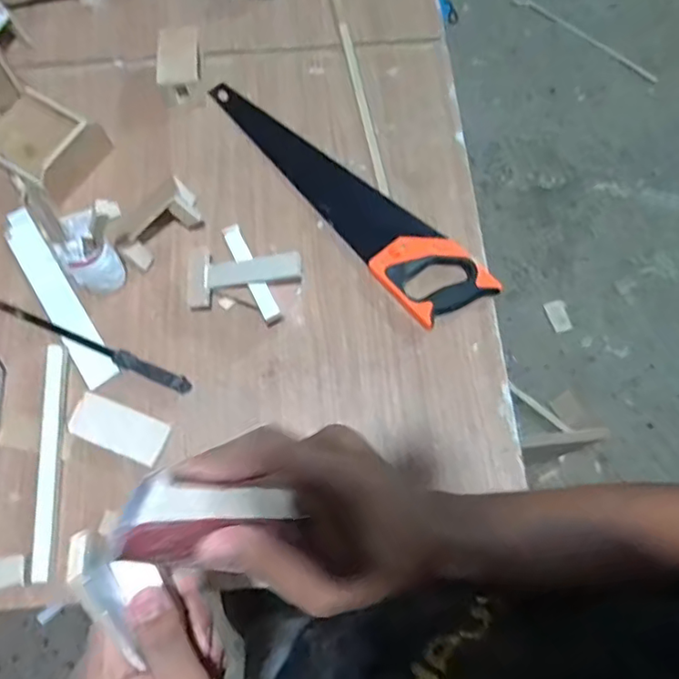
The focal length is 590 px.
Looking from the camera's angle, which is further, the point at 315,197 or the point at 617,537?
the point at 315,197

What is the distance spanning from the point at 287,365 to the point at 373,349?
11.5cm

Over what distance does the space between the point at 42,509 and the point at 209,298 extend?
0.320 meters

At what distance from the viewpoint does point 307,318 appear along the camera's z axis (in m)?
0.789

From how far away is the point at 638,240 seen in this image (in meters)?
1.619

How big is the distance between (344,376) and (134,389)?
0.266 metres

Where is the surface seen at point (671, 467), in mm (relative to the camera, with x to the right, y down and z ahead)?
(814, 314, 1455)

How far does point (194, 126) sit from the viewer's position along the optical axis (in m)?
0.883

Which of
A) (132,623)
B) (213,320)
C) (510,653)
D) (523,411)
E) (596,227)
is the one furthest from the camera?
(596,227)

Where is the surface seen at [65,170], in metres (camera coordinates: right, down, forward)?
(-0.384, -0.237, 0.831)

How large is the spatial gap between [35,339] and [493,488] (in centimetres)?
61.1

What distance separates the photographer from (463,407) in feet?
2.475

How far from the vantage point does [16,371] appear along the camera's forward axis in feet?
2.485

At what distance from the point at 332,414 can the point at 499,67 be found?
4.935ft

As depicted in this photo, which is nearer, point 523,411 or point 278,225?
point 278,225

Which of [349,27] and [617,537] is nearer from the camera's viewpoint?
[617,537]

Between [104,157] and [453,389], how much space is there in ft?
1.969

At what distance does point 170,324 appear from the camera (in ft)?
2.585

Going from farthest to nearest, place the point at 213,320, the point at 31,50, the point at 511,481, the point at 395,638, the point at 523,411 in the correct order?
the point at 523,411
the point at 31,50
the point at 213,320
the point at 511,481
the point at 395,638

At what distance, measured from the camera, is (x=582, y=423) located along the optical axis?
1.490m

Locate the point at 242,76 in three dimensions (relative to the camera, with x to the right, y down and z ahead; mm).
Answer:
(-149, -404, 908)

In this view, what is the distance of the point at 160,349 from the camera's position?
0.773 meters

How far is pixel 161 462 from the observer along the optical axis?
71.6 cm
